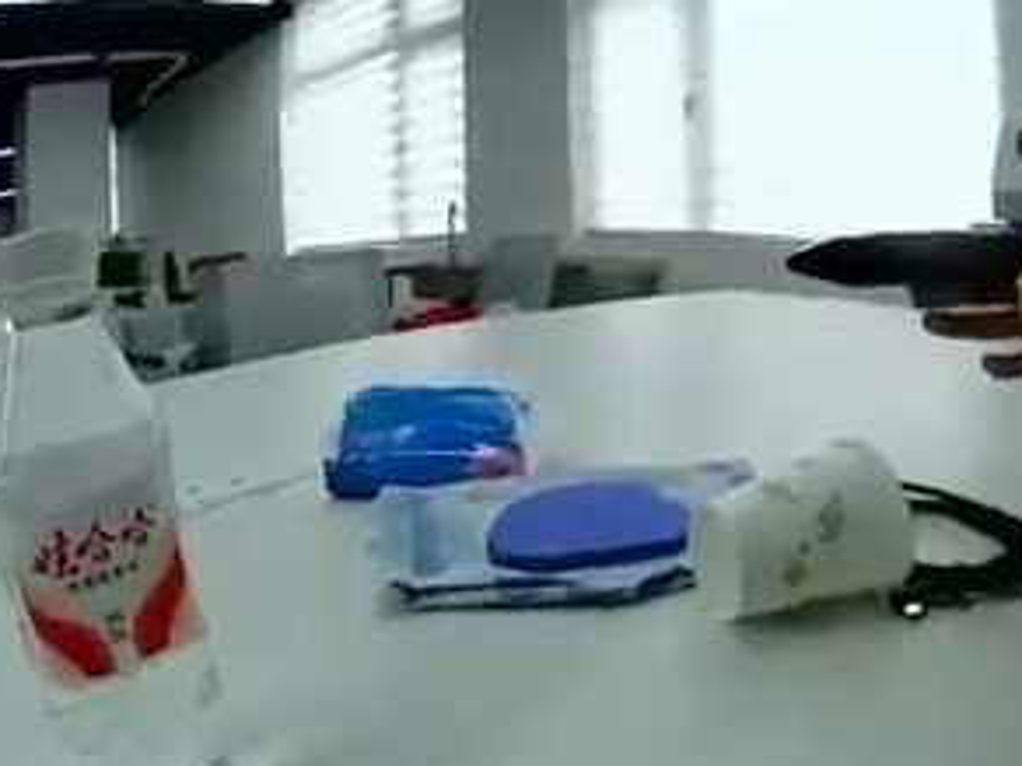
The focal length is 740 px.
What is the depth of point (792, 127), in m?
2.27
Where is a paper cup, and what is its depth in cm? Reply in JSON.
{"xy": [810, 533], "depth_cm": 29.1}
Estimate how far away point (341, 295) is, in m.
1.93
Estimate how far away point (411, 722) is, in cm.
25.3
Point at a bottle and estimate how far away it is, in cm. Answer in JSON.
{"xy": [71, 445], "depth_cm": 14.5}
